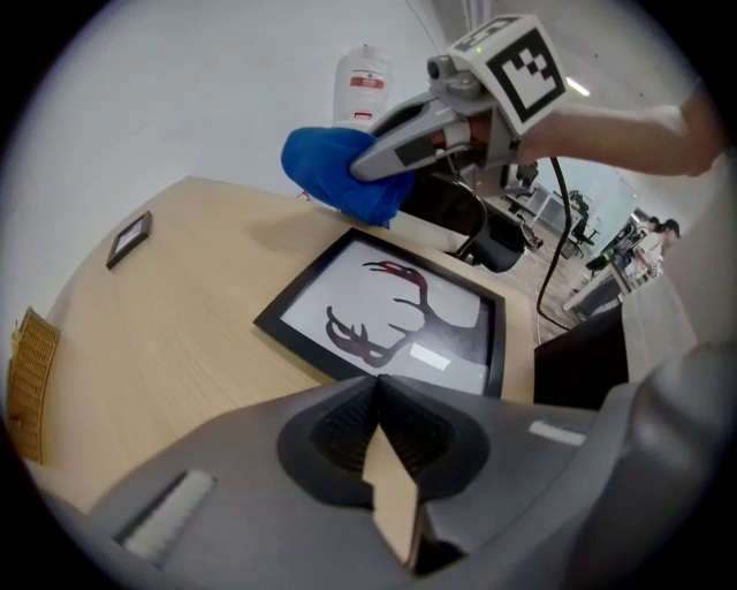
> Camera-to-point [476, 349] range (millimeters)? Roughly is fine.
137 millimeters
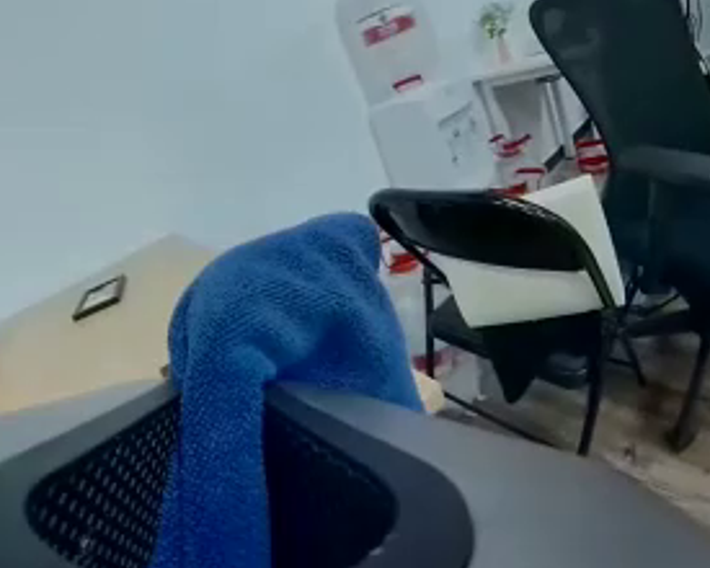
> Camera-to-point [458, 231] range (millimeters)? Roughly is fine.
692 millimeters
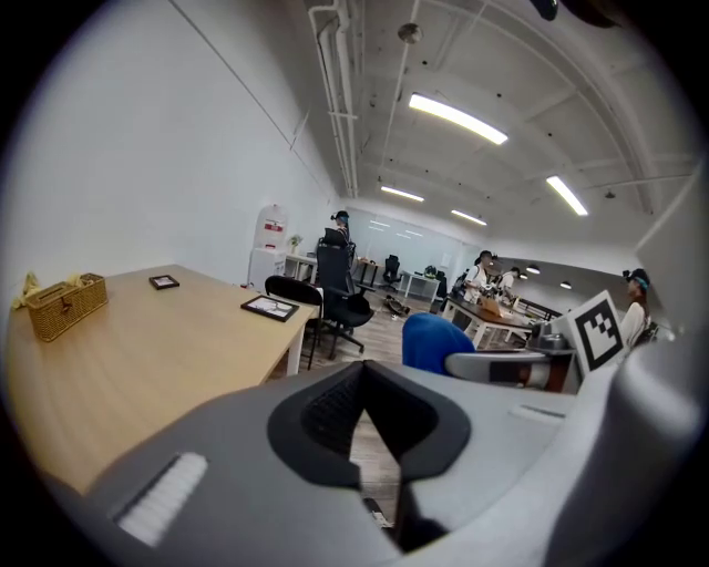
> Camera-to-point [284, 325] range (millimeters)? Roughly is fine.
575 millimeters
